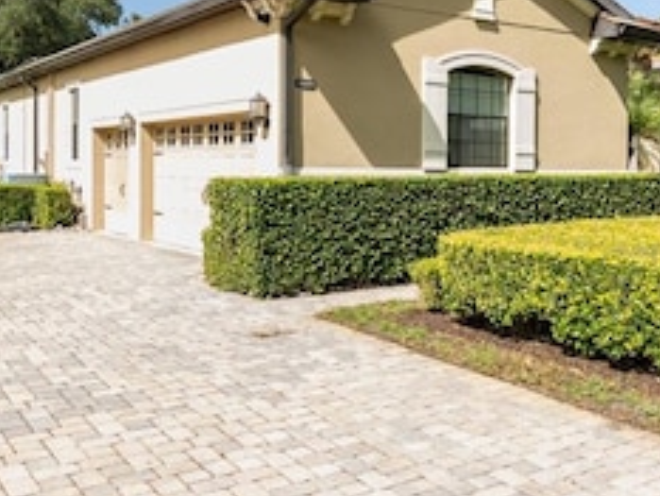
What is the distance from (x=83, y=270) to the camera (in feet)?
42.2

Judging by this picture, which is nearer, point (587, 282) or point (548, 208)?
point (587, 282)

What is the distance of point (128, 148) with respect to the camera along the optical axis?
17.8 metres

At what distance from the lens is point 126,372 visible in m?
7.04

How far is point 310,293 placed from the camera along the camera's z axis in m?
10.5

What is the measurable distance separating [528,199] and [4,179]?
16279 mm

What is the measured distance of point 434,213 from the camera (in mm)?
11308

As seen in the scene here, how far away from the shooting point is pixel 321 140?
11932 millimetres

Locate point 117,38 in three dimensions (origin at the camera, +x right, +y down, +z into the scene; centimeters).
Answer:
(-408, -422, 1661)

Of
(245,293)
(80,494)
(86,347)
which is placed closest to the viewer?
(80,494)

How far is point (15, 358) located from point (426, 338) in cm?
357

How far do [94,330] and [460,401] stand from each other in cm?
424

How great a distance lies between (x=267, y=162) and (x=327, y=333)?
434cm

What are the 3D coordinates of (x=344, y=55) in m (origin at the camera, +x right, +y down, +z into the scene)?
(0.26, -2.90, 11.95)

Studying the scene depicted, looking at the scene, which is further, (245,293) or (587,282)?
(245,293)

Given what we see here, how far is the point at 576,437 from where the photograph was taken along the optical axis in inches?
199

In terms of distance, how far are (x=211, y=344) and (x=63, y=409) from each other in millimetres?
1944

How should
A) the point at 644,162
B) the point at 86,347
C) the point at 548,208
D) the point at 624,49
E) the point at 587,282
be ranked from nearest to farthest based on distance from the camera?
the point at 587,282 < the point at 86,347 < the point at 548,208 < the point at 624,49 < the point at 644,162

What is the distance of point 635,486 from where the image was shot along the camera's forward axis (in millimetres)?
4296

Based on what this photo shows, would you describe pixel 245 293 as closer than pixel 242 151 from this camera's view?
Yes

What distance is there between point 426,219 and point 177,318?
12.5ft

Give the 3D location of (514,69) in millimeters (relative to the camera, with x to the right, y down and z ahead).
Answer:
(3244, -3130, 13497)

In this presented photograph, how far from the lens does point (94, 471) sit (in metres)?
4.96
